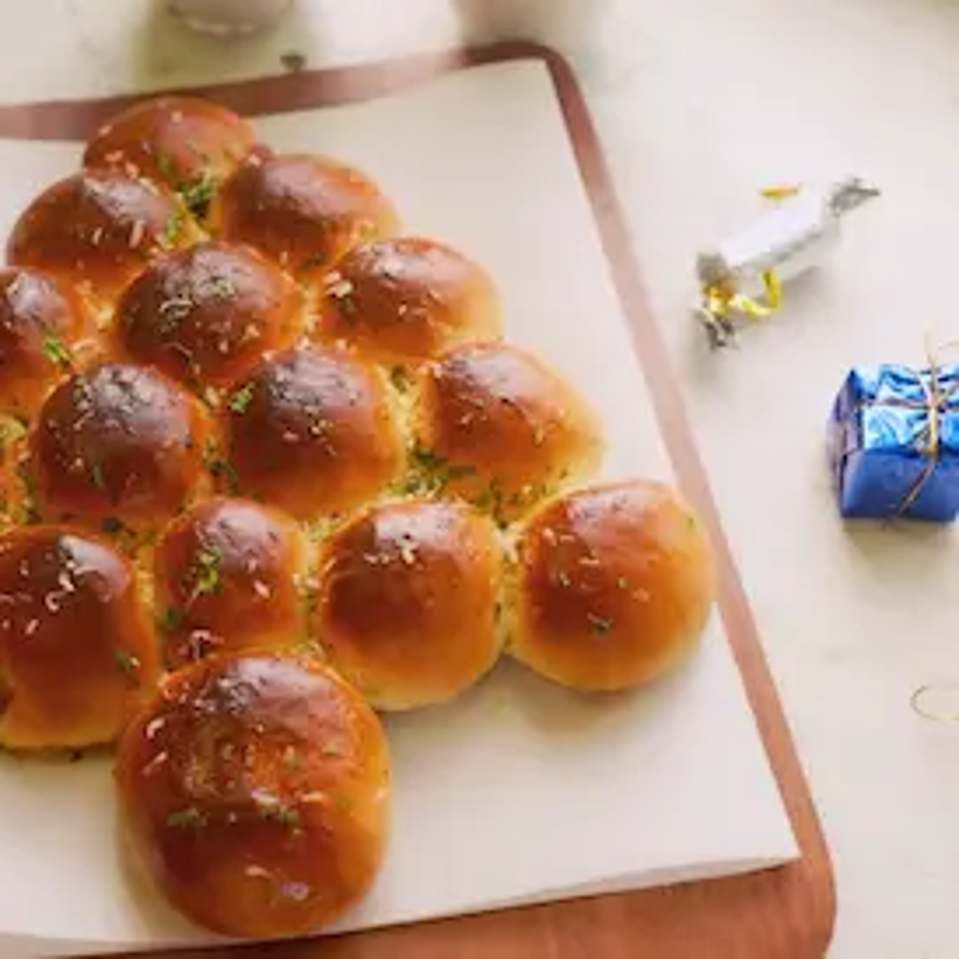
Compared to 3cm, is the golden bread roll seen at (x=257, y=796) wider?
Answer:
Yes
